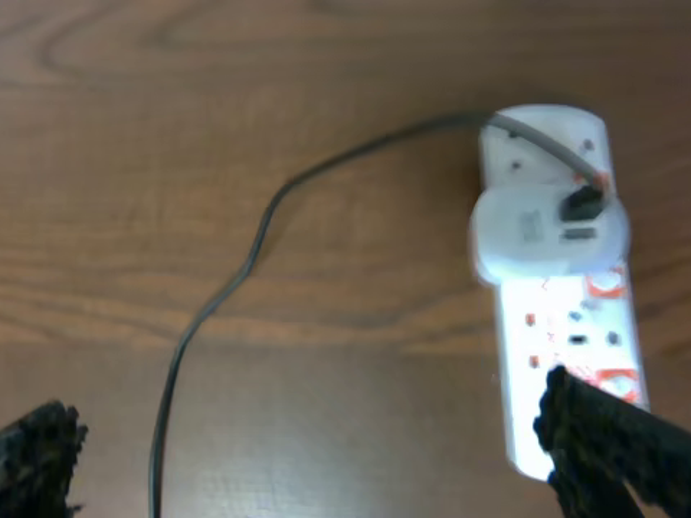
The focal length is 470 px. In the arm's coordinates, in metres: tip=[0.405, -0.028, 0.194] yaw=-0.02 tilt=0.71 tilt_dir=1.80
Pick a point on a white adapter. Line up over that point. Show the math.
White adapter: pixel (546, 230)
Going straight down, the gripper lands at: (359, 395)
Gap right in the picture ≈ 0.097 m
Gap up in the picture ≈ 0.080 m
Picture right, in the arm's axes = (cos(yaw), sin(yaw)) = (cos(-0.02), sin(-0.02)) = (1.000, -0.020)
Picture up, in the arm's axes = (-sin(yaw), cos(yaw)) = (0.020, 1.000)
Move = gap right * picture right + gap up * picture up = 0.097 * (1.000, -0.020) + 0.080 * (0.020, 1.000) = (0.099, 0.078) m
New position = tip + move = (0.405, -0.028) + (0.099, 0.078) = (0.504, 0.050) m
Length of the move = sqrt(0.099^2 + 0.078^2) = 0.126 m
Lined up to begin with (within 0.02 m)? 0.126 >= 0.02, so no
